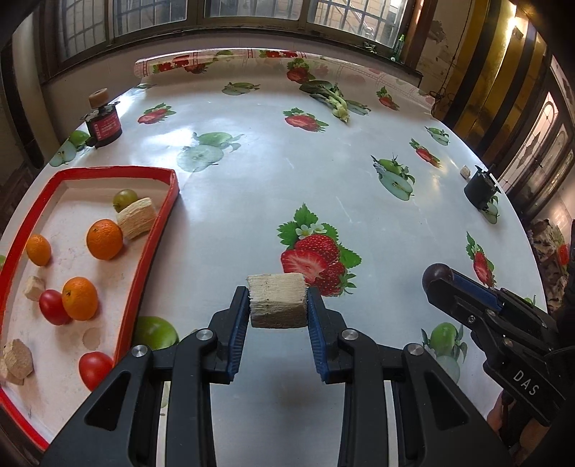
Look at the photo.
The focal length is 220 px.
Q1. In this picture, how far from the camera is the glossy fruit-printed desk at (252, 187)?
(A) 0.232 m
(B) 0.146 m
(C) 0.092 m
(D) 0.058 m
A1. (A)

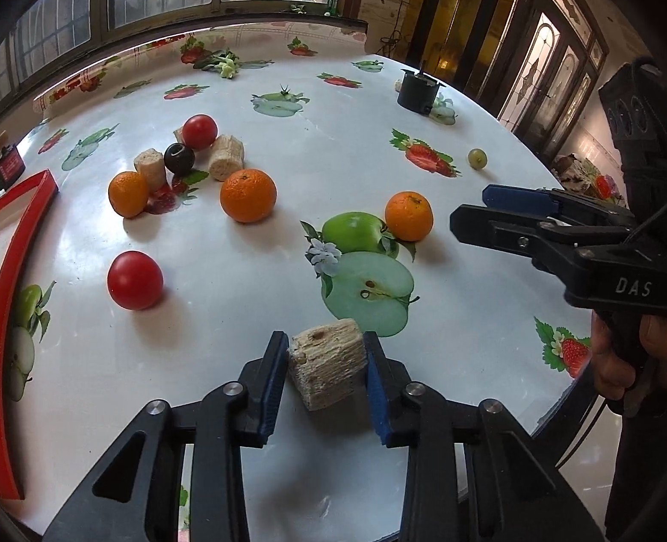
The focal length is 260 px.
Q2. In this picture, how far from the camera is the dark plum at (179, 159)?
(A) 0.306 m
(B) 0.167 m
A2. (B)

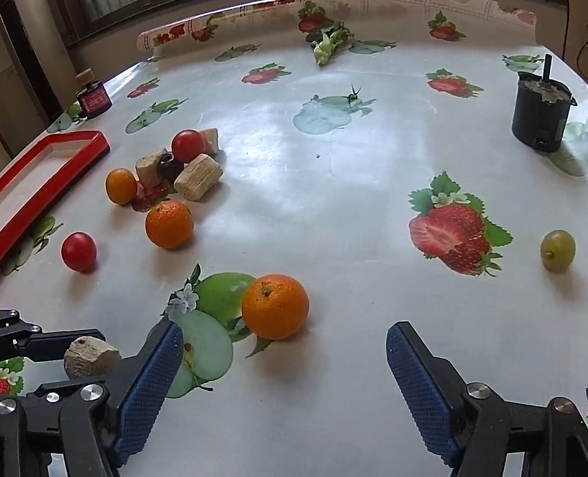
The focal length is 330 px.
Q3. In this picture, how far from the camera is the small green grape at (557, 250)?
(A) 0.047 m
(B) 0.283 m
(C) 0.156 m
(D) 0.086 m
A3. (C)

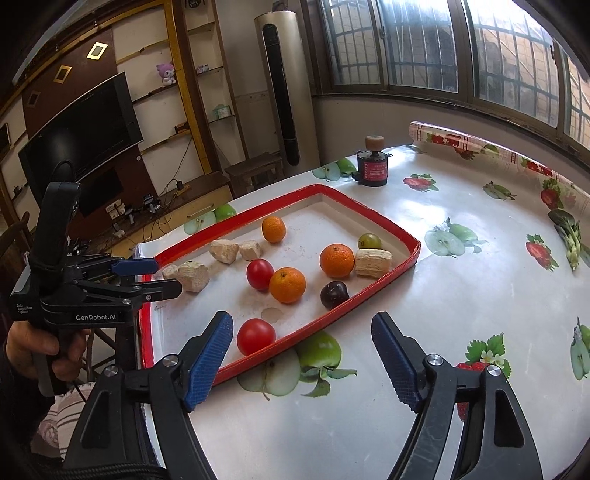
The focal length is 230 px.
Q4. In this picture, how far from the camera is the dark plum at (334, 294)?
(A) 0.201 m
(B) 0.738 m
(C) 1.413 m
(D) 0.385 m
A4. (A)

